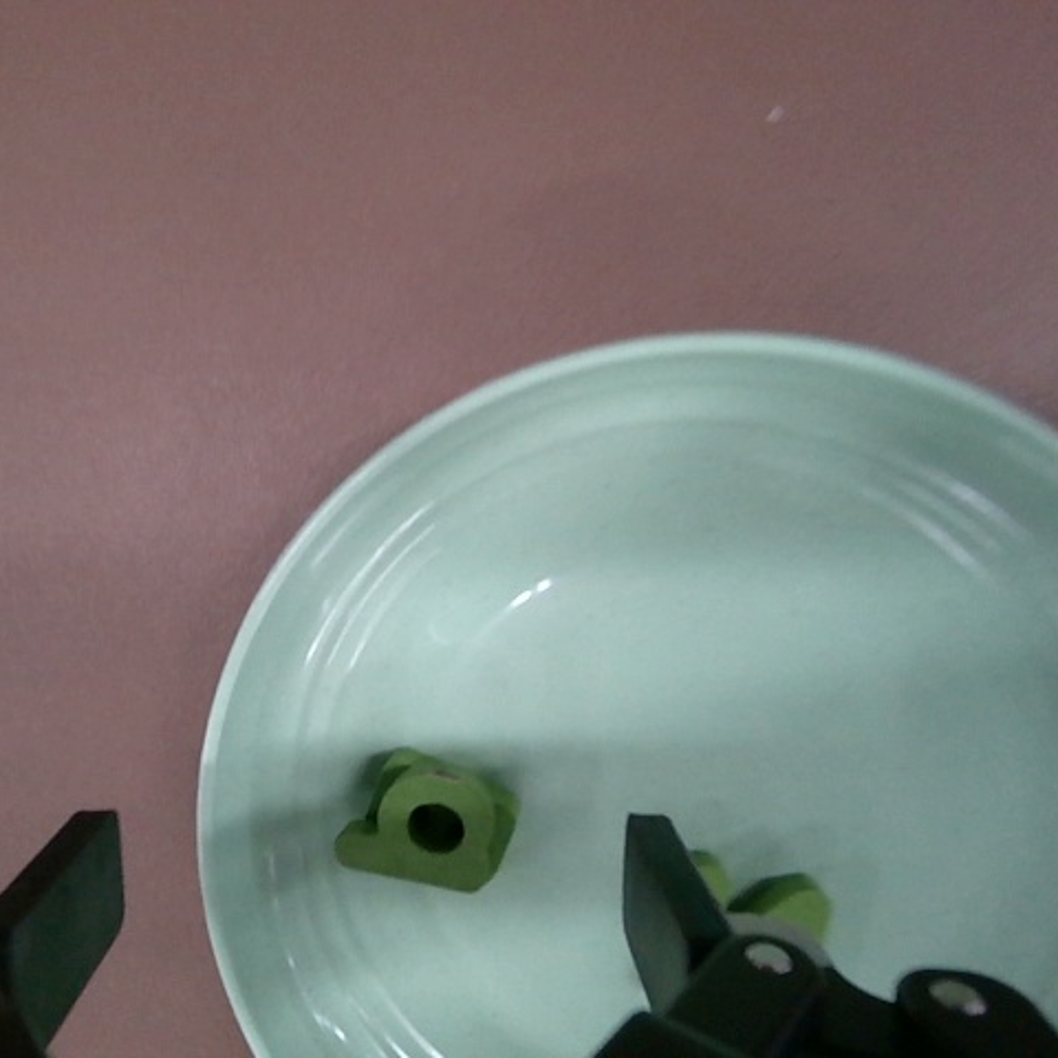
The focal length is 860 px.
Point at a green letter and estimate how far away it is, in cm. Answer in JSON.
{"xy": [430, 821], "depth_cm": 18.0}
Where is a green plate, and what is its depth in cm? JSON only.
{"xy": [774, 552], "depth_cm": 17.5}
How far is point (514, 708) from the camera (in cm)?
18.6
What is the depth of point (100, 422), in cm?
20.1
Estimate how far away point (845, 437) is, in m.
0.16
